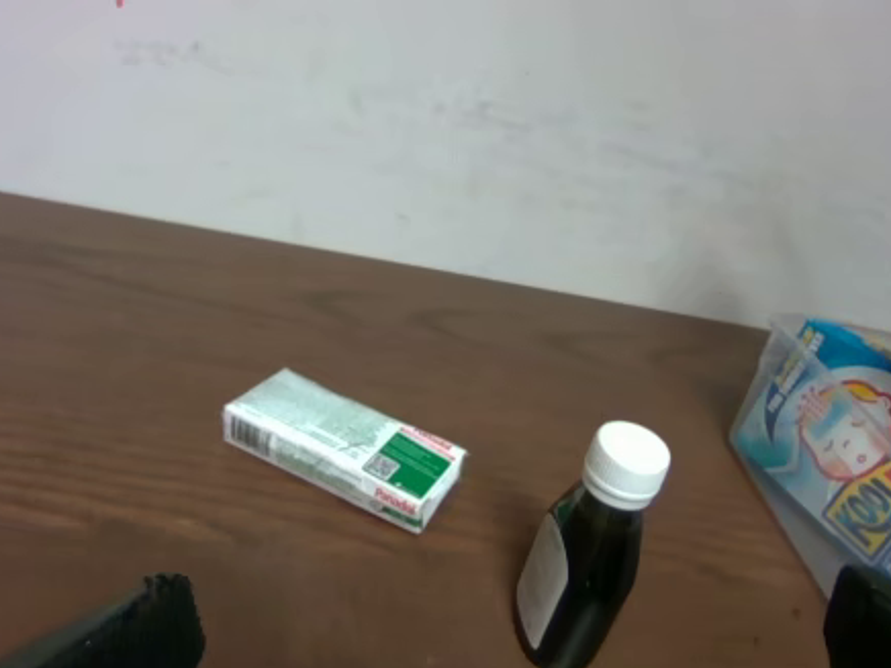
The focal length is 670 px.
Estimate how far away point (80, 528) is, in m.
0.29
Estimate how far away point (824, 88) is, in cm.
55.9
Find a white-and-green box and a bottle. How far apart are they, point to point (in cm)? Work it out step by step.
White-and-green box: pixel (381, 462), depth: about 33.5 cm
Bottle: pixel (581, 564), depth: about 26.1 cm
Gap across the image: about 9.6 cm
Depth gap = 33.5 - 26.1 = 7.4 cm
Straight-line distance = sqrt(gap across the image^2 + depth gap^2) = sqrt(9.6^2 + 7.4^2) = 12.1 cm
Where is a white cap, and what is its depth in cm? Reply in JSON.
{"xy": [626, 462], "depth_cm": 24.3}
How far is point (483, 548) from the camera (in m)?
0.34
